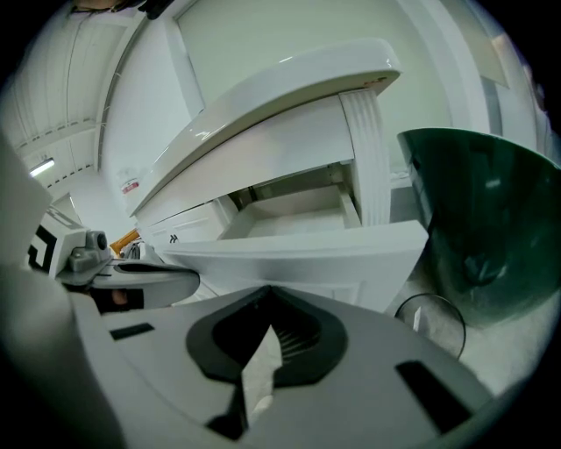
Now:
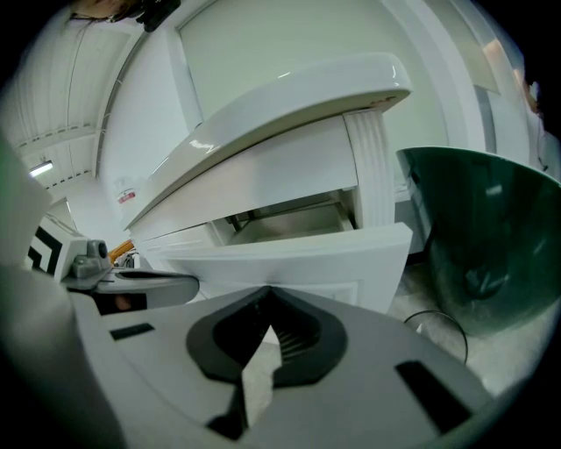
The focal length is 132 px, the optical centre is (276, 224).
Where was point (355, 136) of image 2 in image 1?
[350, 114]
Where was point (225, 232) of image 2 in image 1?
[230, 209]
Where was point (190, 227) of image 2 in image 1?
[196, 206]
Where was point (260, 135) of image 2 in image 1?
[262, 114]
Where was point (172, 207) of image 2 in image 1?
[178, 188]
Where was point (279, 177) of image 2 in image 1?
[279, 153]
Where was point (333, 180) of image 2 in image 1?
[330, 155]
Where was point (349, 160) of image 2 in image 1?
[345, 136]
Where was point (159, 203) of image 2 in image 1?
[166, 186]
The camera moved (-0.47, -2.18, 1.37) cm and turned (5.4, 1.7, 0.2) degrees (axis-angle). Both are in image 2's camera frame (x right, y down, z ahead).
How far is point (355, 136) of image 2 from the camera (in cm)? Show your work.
Match in image 1: (350, 114)
Lens distortion: too large to triangulate
Depth ≈ 12.1 cm
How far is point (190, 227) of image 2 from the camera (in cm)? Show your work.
Match in image 1: (196, 206)
Lens distortion: too large to triangulate
Depth ≈ 28.1 cm
